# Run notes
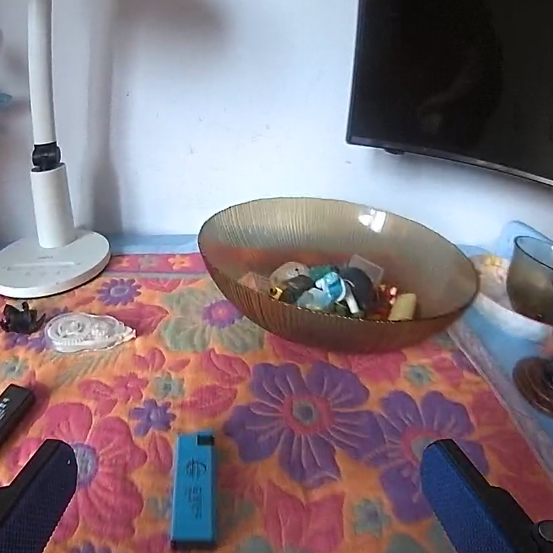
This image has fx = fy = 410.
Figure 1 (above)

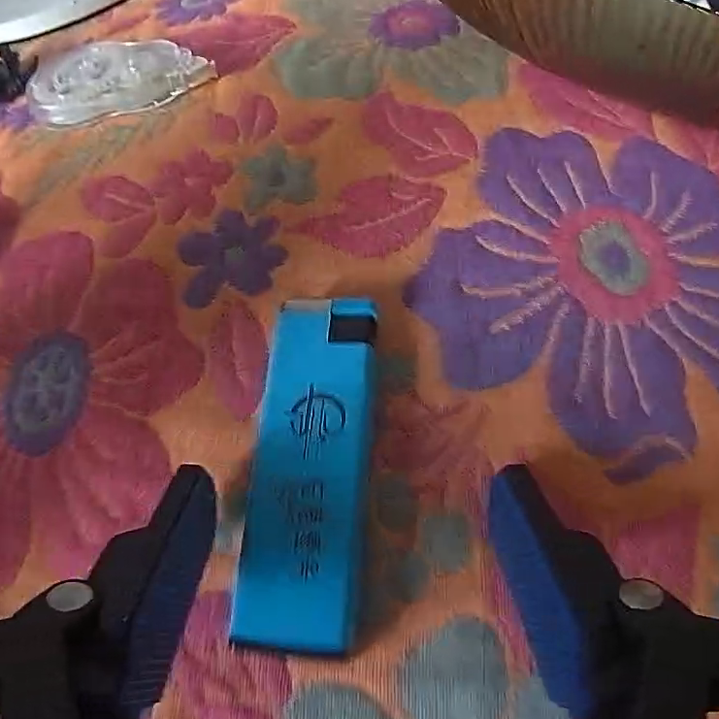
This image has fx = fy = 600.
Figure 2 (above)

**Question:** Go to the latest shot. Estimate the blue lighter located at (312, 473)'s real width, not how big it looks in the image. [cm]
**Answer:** 2.4 centimetres

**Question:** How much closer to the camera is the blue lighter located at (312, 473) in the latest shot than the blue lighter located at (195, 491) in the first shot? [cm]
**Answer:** 10.1 centimetres

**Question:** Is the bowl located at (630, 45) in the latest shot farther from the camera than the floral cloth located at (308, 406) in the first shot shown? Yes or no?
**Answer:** No

